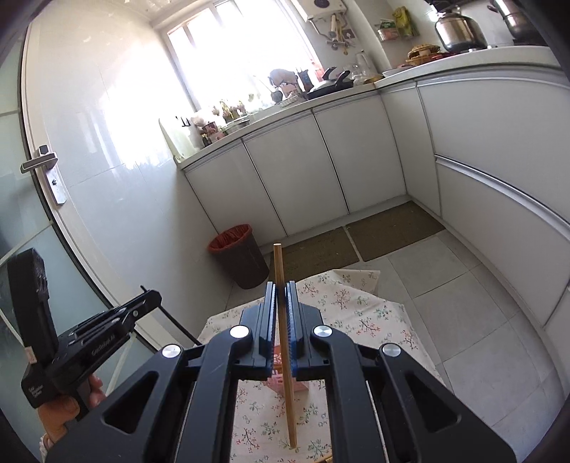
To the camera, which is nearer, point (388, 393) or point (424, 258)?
point (388, 393)

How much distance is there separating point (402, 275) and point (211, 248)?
0.949 metres

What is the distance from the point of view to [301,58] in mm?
1318

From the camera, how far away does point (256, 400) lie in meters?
0.381

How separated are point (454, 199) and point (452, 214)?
0.082 meters

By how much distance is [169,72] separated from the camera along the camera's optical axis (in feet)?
3.997

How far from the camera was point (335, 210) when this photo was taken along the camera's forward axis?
127.2 cm

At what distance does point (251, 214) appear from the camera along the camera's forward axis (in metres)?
1.290

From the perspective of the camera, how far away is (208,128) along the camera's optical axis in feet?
4.975

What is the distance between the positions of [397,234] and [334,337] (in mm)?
1152

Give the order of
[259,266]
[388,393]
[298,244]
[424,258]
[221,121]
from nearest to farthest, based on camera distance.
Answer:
1. [388,393]
2. [424,258]
3. [259,266]
4. [298,244]
5. [221,121]

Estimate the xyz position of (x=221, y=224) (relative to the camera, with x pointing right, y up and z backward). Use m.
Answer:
(-0.374, 0.067, -1.328)

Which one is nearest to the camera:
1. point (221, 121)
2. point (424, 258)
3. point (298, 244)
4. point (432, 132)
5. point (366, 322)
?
point (366, 322)

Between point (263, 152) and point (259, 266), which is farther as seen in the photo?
point (259, 266)

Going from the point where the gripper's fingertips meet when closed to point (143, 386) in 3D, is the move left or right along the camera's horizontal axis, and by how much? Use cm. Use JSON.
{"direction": "left", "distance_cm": 4.7}

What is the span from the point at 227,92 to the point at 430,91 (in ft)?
4.931

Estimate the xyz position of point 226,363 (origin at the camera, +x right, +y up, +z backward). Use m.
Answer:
(-0.018, -0.042, -0.062)

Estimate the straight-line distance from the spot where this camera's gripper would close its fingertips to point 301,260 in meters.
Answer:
1.106

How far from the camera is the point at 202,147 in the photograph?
147.3 centimetres

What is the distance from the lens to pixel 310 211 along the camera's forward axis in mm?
1275

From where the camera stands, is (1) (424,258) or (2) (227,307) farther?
(2) (227,307)

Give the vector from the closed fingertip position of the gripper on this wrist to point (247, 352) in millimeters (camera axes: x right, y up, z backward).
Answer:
(-14, -7, 56)

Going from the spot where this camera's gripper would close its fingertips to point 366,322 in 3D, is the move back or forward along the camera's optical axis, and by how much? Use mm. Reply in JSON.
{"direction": "forward", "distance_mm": 321}

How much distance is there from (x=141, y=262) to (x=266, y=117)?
35.20 inches

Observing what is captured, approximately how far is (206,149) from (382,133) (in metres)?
0.969

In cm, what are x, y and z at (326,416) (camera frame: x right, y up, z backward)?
(8.4, -33.5, -29.8)

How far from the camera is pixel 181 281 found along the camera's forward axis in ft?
2.907
